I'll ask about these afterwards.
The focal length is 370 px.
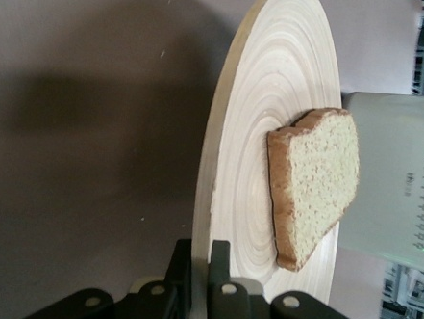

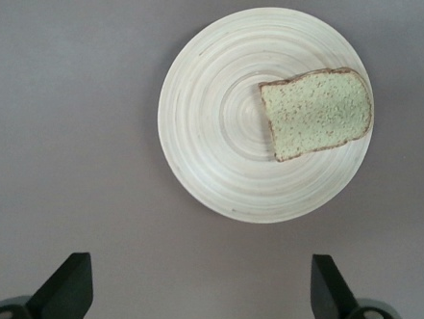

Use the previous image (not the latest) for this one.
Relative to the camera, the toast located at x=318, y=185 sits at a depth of 30.9 cm.
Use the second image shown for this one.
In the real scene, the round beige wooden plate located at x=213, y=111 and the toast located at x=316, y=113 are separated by 14.5 cm, point to point.
